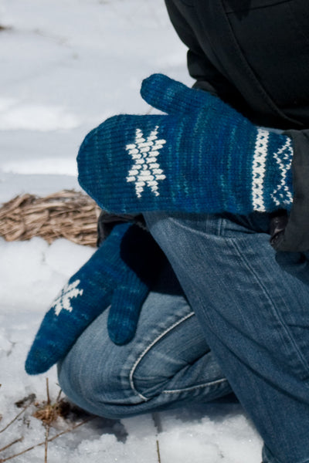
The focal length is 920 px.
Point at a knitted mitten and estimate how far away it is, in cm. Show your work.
Location: (185, 157)
Opposite edges: (80, 151), (290, 163)
Apparent span = √((290 - 80)² + (163 - 151)²) = 210 px
Real span ≈ 23.5 cm
Distance from the camera = focal length × real span / apparent span = 920 × 23.5 / 210 = 103.0 cm
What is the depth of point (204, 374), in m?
1.293
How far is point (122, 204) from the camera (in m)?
1.058
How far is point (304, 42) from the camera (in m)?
1.069
